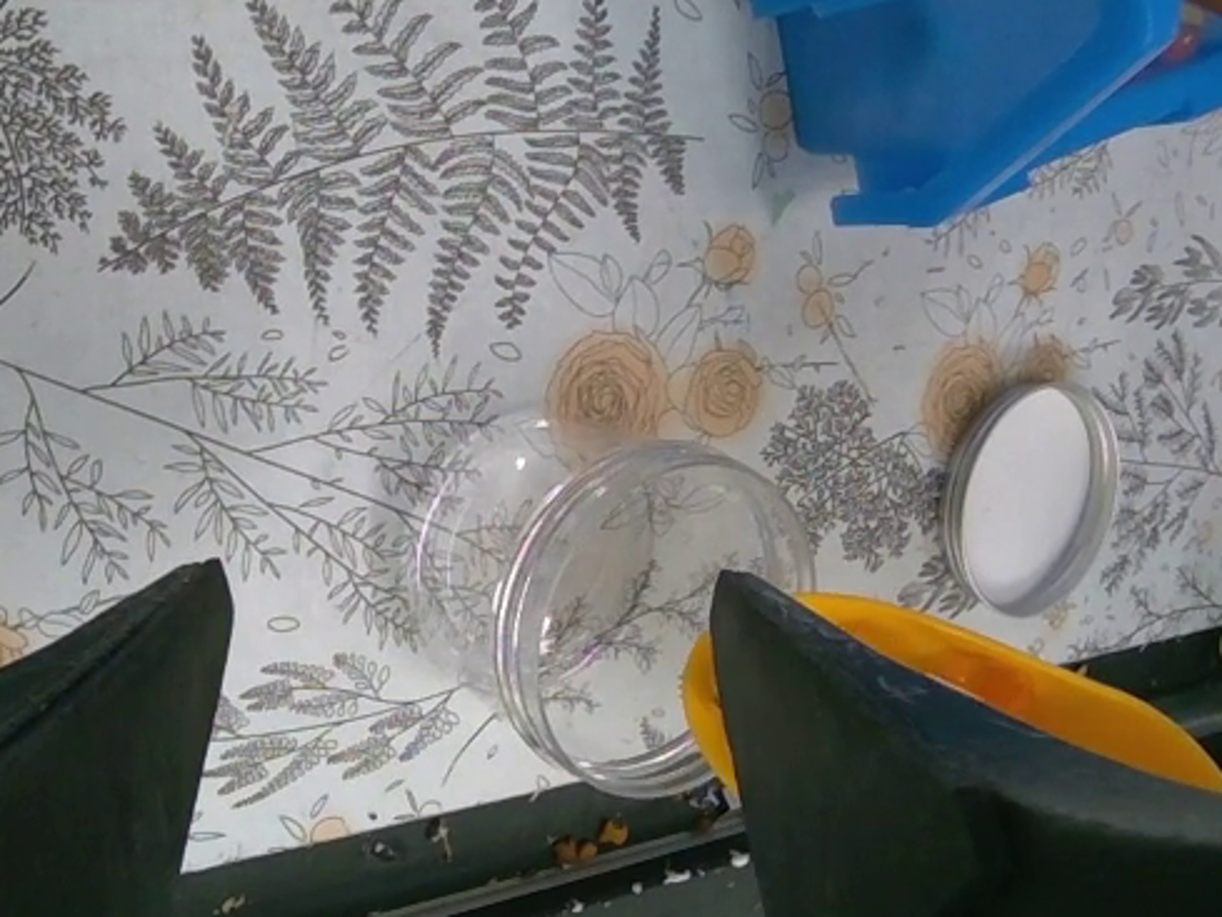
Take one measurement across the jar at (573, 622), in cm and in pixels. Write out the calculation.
Physical size ≈ 9.2 cm
Edge pixels: (517, 731), (668, 441)
Size in the image = sqrt((668 - 517)^2 + (731 - 441)^2) = 327 px
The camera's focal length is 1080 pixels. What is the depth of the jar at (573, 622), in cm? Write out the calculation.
Distance = focal length * physical size / size in the image = 1080 * 9.2 / 327 = 30.4 cm
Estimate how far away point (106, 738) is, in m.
0.100
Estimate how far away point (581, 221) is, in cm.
28.6
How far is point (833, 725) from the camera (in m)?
0.097
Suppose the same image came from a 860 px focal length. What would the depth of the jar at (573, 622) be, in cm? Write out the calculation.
Distance = focal length * physical size / size in the image = 860 * 9.2 / 327 = 24.2 cm
